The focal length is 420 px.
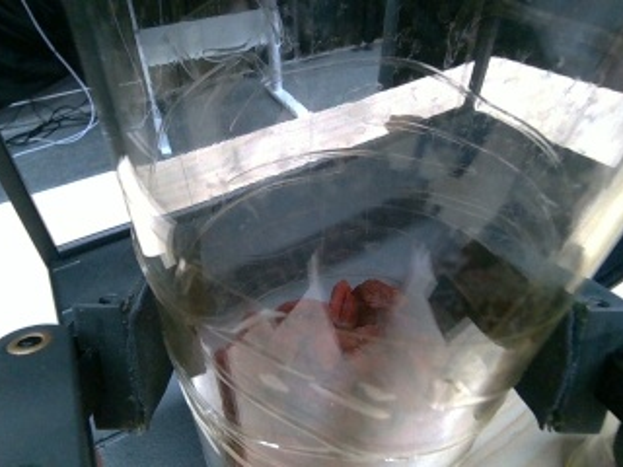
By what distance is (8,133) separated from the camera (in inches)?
64.79

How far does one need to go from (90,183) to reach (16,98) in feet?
5.66

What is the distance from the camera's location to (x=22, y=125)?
5.482 feet

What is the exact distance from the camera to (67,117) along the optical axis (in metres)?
1.74

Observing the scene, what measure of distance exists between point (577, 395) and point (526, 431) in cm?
14.3

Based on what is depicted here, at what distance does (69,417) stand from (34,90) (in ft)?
6.74

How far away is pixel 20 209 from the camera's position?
0.742 ft

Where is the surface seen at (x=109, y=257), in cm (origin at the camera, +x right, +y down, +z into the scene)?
(-12.6, 1.5, 25.7)

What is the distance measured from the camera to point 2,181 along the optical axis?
0.697 ft

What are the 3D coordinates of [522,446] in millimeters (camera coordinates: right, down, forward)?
(92, 93, 188)

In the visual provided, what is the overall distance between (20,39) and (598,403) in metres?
2.02

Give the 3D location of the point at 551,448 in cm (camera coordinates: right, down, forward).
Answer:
(10.4, 9.4, 18.7)

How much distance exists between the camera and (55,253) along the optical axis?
0.25 metres

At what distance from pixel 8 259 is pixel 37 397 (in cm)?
28.5

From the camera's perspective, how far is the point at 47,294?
0.25m

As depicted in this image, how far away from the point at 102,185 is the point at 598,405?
361mm

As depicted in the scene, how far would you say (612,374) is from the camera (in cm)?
7.2

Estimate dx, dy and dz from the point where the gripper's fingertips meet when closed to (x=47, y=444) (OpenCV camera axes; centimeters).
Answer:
(-3.4, 1.6, -6.8)

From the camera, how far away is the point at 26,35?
5.072 feet
